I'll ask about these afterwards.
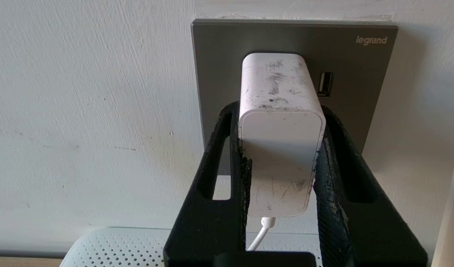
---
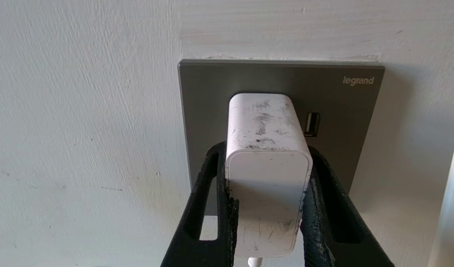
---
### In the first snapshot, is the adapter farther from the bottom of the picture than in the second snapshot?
Yes

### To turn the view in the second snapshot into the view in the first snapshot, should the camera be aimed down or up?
Down

